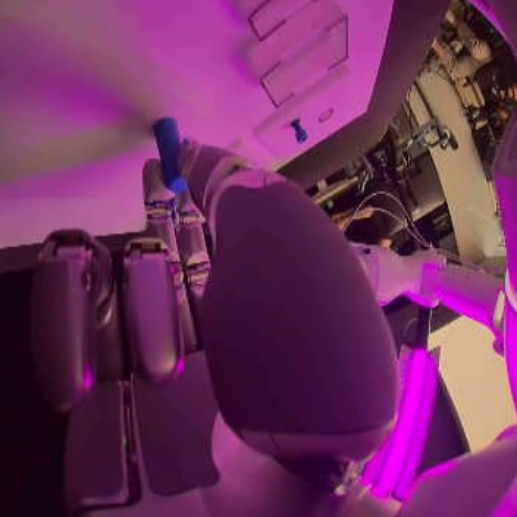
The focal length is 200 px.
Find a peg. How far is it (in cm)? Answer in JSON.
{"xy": [168, 152], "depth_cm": 11.9}
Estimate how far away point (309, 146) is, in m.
0.305
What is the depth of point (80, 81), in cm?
7.5
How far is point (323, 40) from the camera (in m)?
0.098
